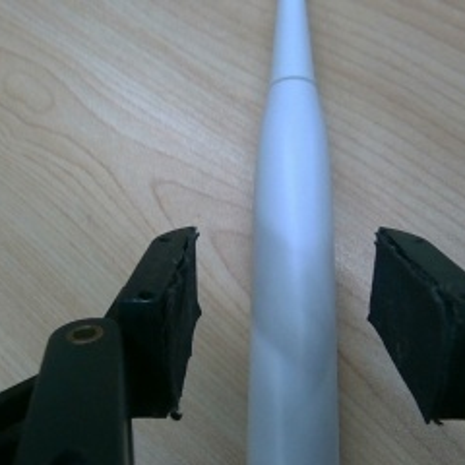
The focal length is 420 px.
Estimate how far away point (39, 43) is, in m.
0.167
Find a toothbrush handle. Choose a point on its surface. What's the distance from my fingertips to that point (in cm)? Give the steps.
Where the fingertips would meet: at (282, 264), depth ~ 11.2 cm
Toothbrush handle: at (295, 291), depth ~ 11.6 cm
Forward = object depth - fingertip depth = 11.6 - 11.2 = 0.4 cm
Right of the fingertips ~ 0.4 cm
Down from the fingertips ~ 0.8 cm
Total distance = sqrt(forward**2 + right**2 + down**2) = sqrt(0.4**2 + 0.4**2 + 0.8**2) = 1.0 cm
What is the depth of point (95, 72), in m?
0.162
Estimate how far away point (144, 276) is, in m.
0.080
